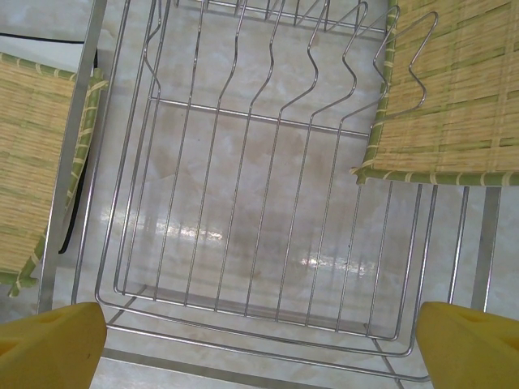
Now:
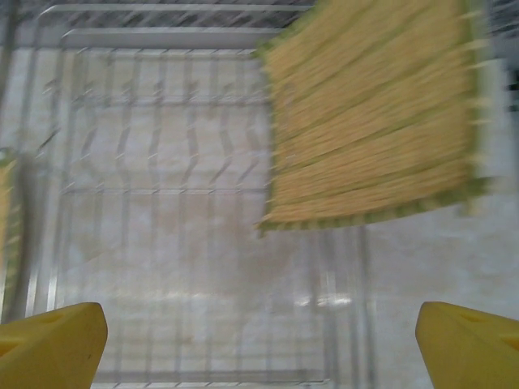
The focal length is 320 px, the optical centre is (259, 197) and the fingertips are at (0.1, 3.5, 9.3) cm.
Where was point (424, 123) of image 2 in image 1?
out of view
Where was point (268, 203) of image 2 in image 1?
[371, 149]
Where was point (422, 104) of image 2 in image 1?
out of view
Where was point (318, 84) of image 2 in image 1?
[469, 19]
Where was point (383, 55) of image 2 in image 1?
out of view
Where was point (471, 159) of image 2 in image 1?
out of view
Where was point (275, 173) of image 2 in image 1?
[382, 118]
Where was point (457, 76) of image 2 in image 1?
out of view
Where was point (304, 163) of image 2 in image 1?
[428, 110]
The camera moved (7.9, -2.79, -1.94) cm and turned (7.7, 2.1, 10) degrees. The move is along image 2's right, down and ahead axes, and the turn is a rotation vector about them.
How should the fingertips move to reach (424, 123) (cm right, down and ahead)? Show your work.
Match in image 1: out of view, so can't triangulate
Depth by eye ≈ 19.7 cm
Right of the camera = (x − centre x) × depth / focal length = (424 − 259) × 19.7 / 320 = 10.2 cm
Down from the camera = (y − centre y) × depth / focal length = (123 − 197) × 19.7 / 320 = -4.6 cm
From the fingertips = (right, down, depth) − fingertips = (10.2, -4.6, 19.7) − (0.1, 3.5, 9.3) = (10.1, -8.1, 10.4) cm
Between the fingers? no
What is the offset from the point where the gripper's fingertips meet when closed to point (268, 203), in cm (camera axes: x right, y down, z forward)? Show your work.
Match in image 1: (371, 149)
Lens distortion: small
With the camera's turn undone = (371, 149) rotated by (-7.7, -2.1, -10) degrees = (350, 175)
Shift in x = 350 − 268 = 82 px
Pixels from centre = 350 − 259 = 91 px
Depth = (focal length × move right − pixels from centre × move ahead) / shift = (320 × 7.9 − 91 × (-1.94)) / 82 = (2528 − (-176.54)) / 82 = 2704.54 / 82 = 33.0 cm
Right of the camera = (x − centre x) × depth / focal length = (268 − 259) × 33.0 / 320 = 0.9 cm
Down from the camera = (y − centre y) × depth / focal length = (203 − 197) × 33.0 / 320 = 0.6 cm
From the fingertips = (right, down, depth) − fingertips = (0.9, 0.6, 33.0) − (0.1, 3.5, 9.3) = (0.8, -2.9, 23.7) cm
Between the fingers? no
